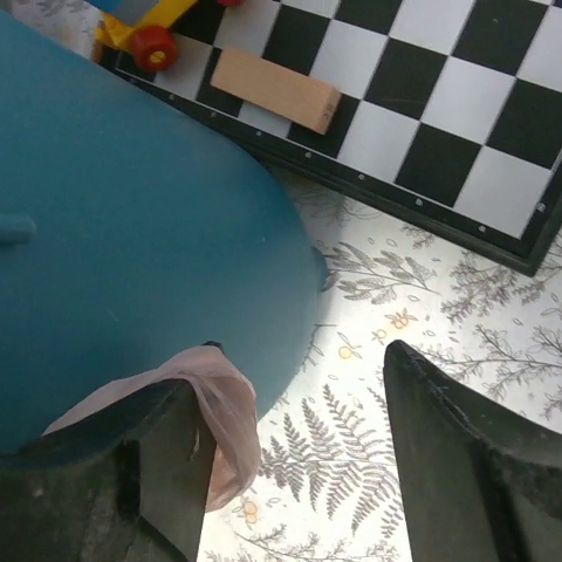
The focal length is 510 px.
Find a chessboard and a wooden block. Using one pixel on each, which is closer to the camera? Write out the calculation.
Chessboard: at (486, 84), depth ≈ 25.4 cm
Wooden block: at (252, 79), depth ≈ 28.8 cm
Depths: 25.4 < 28.8
Closer: chessboard
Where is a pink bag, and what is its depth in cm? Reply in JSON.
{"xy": [200, 365], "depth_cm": 11.9}
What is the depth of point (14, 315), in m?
0.11
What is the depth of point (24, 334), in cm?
10.8
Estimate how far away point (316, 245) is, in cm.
33.5
